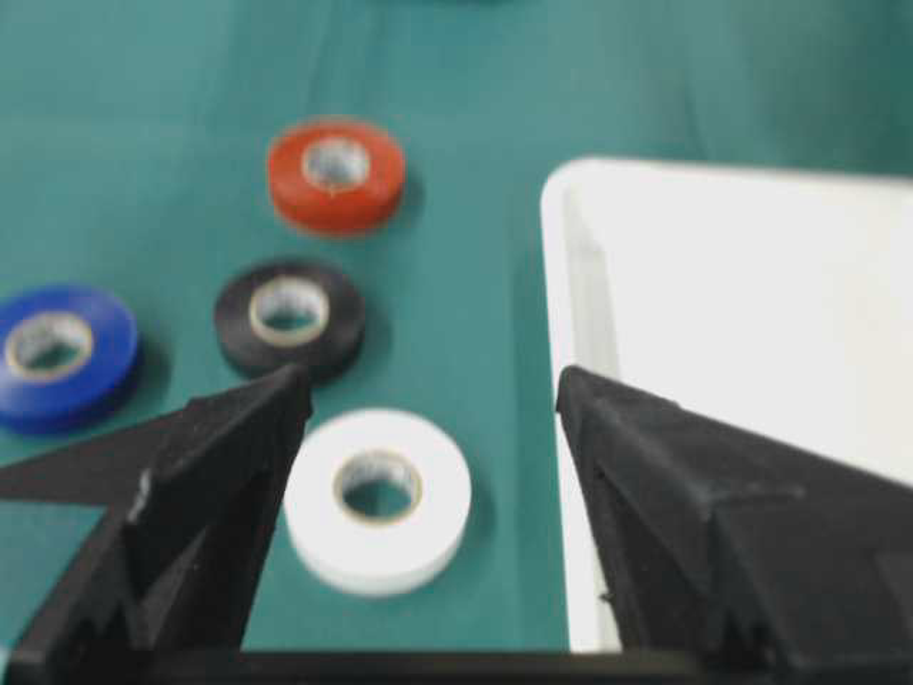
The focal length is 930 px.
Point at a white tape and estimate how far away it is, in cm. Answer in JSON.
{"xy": [363, 555], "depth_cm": 35.6}
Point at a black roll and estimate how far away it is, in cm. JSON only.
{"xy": [277, 288], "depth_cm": 44.2}
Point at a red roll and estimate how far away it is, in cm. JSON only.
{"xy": [337, 170], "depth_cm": 51.4}
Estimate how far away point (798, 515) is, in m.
0.09
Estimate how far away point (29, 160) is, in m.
0.51
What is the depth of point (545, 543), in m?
0.38
